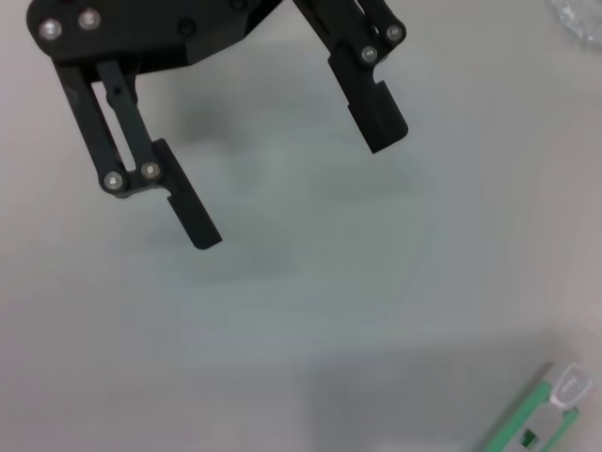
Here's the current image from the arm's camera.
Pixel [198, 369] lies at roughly 8.2 inches from the camera.
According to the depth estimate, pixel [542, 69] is 9.4 inches from the camera.
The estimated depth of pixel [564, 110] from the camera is 9.1 inches.
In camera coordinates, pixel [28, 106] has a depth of 9.5 inches.
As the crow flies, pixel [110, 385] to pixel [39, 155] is 3.9 inches.
